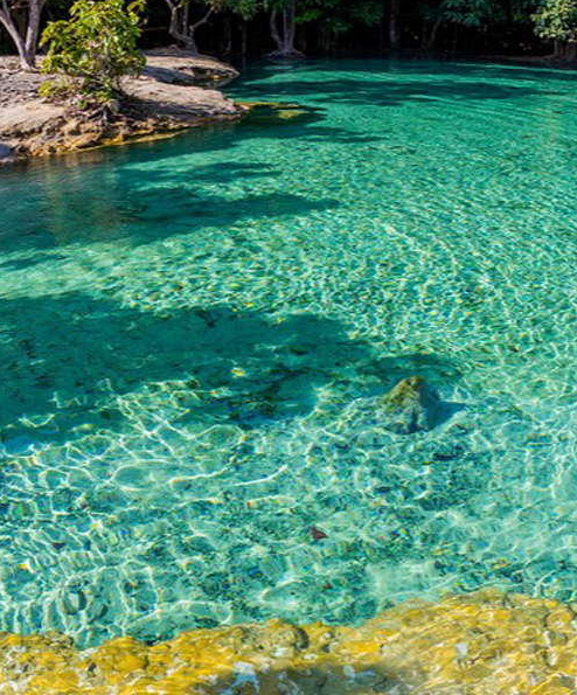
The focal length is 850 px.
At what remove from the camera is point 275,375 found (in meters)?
7.36

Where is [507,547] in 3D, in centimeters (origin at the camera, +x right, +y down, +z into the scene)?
(135, 124, 526)

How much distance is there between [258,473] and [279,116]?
14.0 m

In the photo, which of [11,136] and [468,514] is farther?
[11,136]

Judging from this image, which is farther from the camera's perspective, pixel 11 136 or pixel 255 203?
pixel 11 136

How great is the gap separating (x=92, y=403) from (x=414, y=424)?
103 inches

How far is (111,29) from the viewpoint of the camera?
16342 mm

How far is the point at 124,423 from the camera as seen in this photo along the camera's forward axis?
21.9 feet

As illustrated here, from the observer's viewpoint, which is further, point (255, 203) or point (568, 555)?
point (255, 203)

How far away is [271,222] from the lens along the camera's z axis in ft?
37.7

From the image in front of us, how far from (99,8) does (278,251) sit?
29.0 feet

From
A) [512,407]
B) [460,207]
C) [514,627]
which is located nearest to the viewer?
[514,627]

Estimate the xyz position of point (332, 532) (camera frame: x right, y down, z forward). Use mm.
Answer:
(280, 1182, 5397)

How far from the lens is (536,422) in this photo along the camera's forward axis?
21.6 feet

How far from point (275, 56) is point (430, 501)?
28.2 metres

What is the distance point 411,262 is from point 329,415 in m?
3.67

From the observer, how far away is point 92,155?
15896 millimetres

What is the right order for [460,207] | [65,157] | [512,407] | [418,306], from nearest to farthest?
[512,407] → [418,306] → [460,207] → [65,157]

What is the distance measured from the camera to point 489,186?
13.3 meters

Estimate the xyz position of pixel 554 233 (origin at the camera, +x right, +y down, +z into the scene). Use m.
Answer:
(3.32, -1.42, 10.96)

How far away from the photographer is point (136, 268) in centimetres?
995

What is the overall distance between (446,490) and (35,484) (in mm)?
2876

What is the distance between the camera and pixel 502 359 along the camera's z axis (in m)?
7.57
